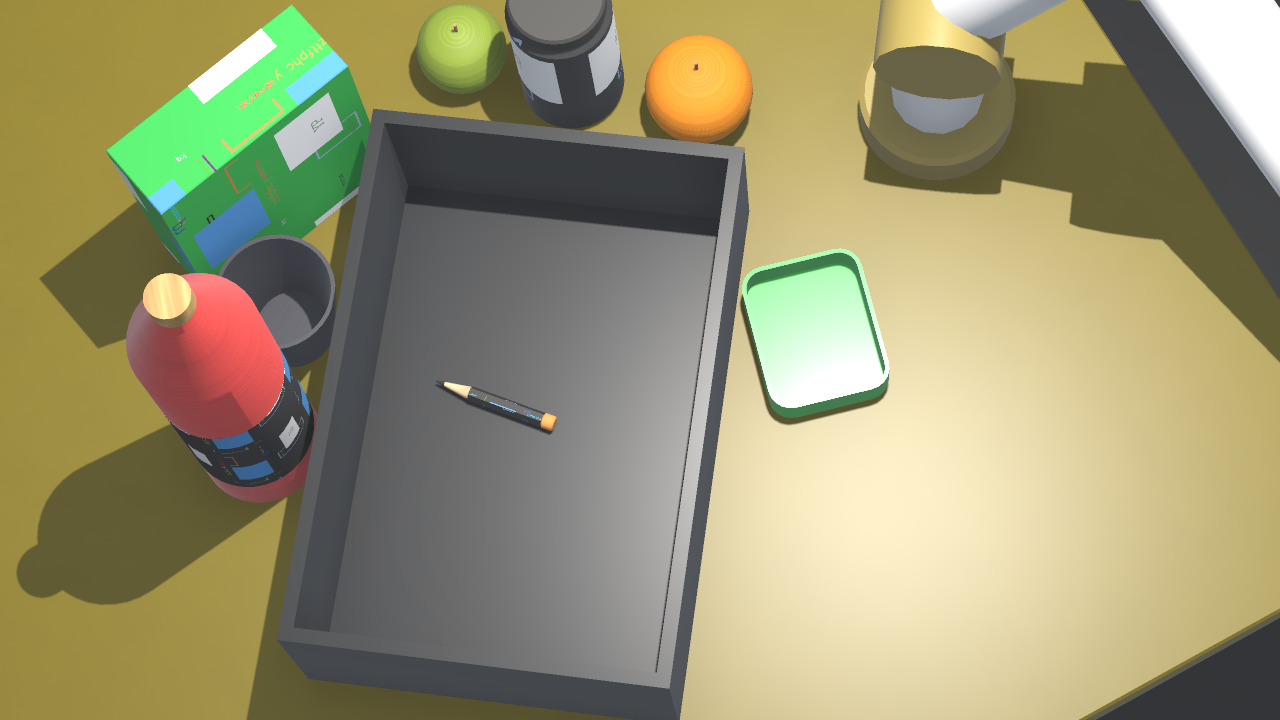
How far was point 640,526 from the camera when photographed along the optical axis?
202.5 cm

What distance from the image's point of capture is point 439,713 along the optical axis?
1.995 metres

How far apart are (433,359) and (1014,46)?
1.589 feet

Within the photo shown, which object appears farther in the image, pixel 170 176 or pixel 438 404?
pixel 438 404

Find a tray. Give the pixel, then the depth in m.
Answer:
[815, 333], 2.062 m

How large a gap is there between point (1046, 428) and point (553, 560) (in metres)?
0.358

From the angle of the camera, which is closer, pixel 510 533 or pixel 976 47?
pixel 976 47

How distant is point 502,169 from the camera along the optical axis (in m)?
2.061

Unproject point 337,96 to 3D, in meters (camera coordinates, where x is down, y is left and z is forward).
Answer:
(-0.180, 0.207, 1.976)

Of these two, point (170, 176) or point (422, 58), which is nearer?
point (170, 176)

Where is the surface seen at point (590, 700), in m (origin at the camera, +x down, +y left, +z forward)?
(0.228, 0.033, 1.942)

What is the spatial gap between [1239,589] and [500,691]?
0.511 meters

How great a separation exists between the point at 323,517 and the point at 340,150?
0.271m

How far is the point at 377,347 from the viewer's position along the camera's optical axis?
207.2cm

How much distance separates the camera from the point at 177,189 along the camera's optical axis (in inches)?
76.02

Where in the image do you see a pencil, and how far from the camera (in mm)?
(503, 405), 2049 mm

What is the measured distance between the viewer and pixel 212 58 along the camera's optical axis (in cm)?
216.4

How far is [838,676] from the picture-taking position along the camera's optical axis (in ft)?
6.513

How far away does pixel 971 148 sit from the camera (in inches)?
81.28
